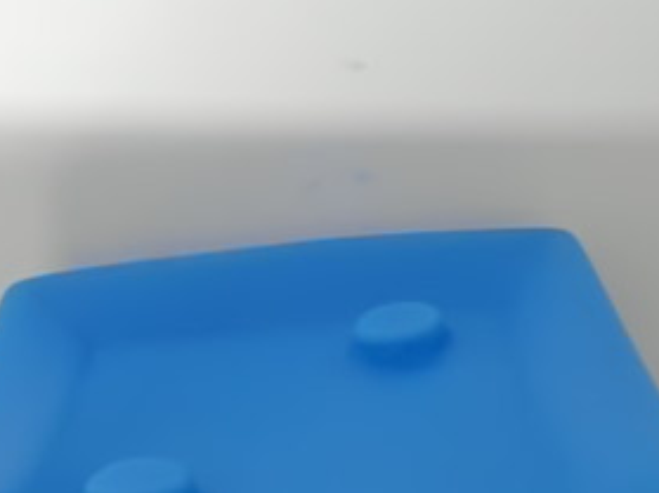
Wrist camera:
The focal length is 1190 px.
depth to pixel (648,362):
12.3 centimetres
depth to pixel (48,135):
11.6 centimetres
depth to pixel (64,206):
11.8 centimetres
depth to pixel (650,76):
11.4 centimetres
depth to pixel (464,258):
10.2 centimetres
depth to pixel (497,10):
11.2 centimetres
